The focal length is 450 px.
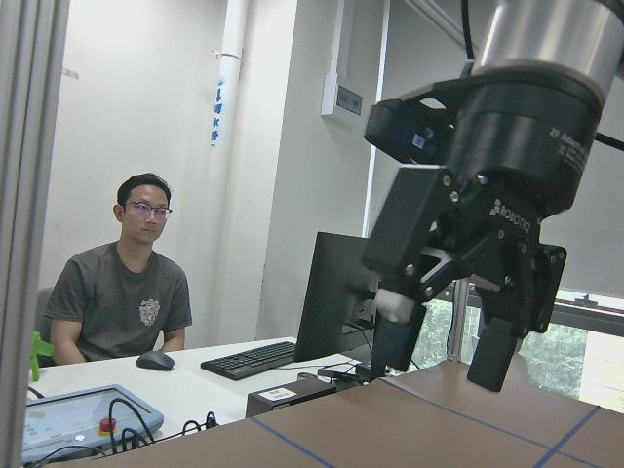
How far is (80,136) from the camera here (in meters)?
2.180

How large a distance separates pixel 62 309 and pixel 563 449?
143.4 centimetres

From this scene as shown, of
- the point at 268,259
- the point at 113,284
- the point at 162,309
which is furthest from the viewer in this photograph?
the point at 268,259

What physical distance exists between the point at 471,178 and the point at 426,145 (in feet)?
0.239

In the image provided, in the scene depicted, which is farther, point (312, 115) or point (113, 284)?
point (312, 115)

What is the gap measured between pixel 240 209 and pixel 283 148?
1.349 feet

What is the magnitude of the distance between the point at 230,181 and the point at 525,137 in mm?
2406

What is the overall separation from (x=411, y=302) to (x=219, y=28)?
278.1 cm

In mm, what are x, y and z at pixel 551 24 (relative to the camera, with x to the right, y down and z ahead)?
(121, -107, 228)

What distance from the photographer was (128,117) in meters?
2.325

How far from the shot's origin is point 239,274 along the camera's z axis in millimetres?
2466

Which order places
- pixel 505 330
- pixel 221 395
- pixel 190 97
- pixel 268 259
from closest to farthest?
pixel 505 330
pixel 221 395
pixel 268 259
pixel 190 97

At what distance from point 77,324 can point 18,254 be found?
1.177 metres

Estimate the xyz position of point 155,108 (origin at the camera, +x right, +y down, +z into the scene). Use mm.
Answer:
(-835, -680, 2417)

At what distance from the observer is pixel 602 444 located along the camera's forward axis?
0.887 metres

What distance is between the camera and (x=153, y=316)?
5.450 feet

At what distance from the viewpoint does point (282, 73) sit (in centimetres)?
237.6

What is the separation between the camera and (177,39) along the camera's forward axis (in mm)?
2463

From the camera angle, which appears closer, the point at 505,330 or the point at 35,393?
the point at 505,330

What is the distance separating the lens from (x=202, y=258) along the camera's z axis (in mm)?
2544

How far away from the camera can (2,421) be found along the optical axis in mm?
466

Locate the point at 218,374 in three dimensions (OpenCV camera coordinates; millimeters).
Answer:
(-264, 395, 1287)
